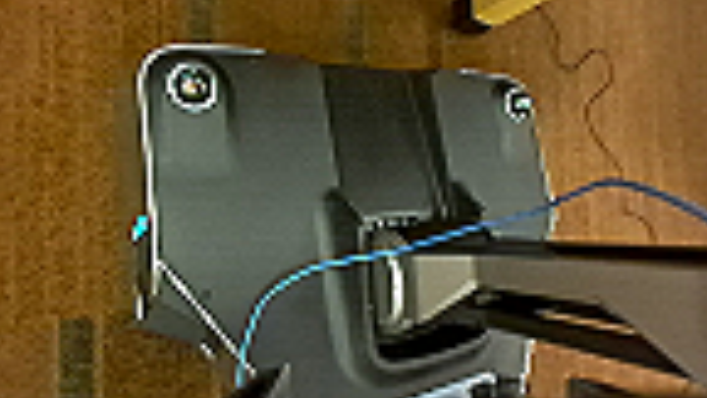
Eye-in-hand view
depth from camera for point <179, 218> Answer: Around 49 centimetres.
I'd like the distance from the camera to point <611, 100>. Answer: Roughly 140 centimetres from the viewpoint.
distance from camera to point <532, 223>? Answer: Its depth is about 74 centimetres.
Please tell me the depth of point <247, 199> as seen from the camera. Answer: 53 centimetres.
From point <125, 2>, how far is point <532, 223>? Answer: Looks like 78 centimetres.
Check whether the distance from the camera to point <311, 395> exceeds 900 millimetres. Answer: No
